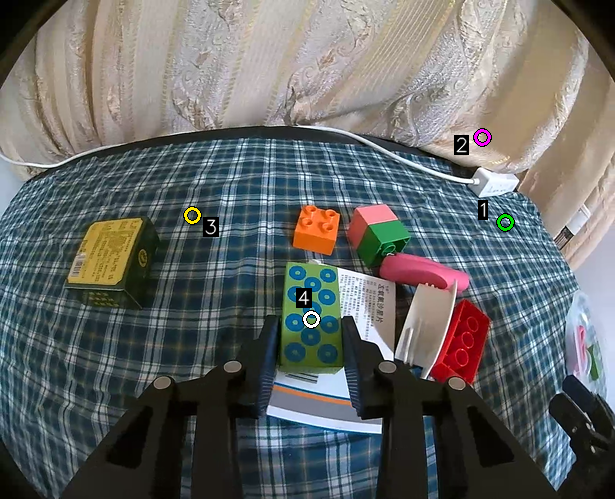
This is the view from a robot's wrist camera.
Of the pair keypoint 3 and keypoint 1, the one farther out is keypoint 1.
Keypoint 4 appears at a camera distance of 0.114 m.
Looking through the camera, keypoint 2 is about 0.299 m away.
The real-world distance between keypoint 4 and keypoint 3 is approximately 0.152 m.
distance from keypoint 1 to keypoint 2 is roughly 0.161 m
